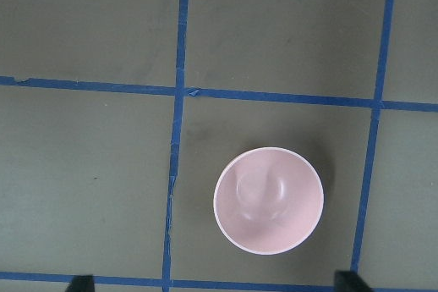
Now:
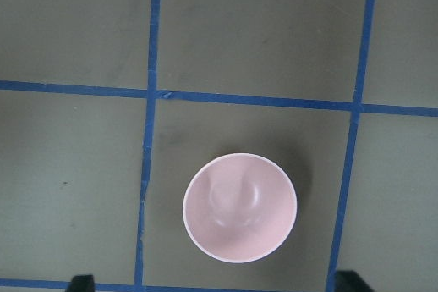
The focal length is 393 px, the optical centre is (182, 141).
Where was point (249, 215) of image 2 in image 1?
[275, 209]
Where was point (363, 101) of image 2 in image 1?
[383, 98]
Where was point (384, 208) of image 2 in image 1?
[405, 202]
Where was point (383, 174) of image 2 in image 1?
[404, 169]
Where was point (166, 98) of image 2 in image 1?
[193, 95]
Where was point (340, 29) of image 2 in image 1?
[361, 28]
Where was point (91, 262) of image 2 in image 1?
[120, 256]
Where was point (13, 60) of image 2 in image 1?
[46, 59]
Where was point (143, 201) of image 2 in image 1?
[171, 195]
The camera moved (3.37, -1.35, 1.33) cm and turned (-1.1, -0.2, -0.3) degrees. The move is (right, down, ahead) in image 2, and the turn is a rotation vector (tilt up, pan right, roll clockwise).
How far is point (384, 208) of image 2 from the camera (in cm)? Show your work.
In image 1: (405, 202)
Lens distortion: small
With the camera's turn undone = (405, 202) rotated by (1.1, 0.2, 0.3) degrees = (406, 196)
Shift in x = 406 - 384 = 22 px
Pixels from centre = 406 - 182 = 224 px
Depth = (focal length × move right - pixels from centre × move ahead) / shift = (393 × 3.37 - 224 × 1.33) / 22 = (1324.41 - 297.92) / 22 = 1026.49 / 22 = 46.7 cm
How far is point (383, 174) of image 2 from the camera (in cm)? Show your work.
In image 1: (404, 169)
Lens distortion: small
With the camera's turn undone = (404, 169) rotated by (1.1, 0.2, 0.3) degrees = (405, 163)
Shift in x = 405 - 383 = 22 px
Pixels from centre = 405 - 182 = 223 px
Depth = (focal length × move right - pixels from centre × move ahead) / shift = (393 × 3.37 - 223 × 1.33) / 22 = (1324.41 - 296.59) / 22 = 1027.82 / 22 = 46.7 cm
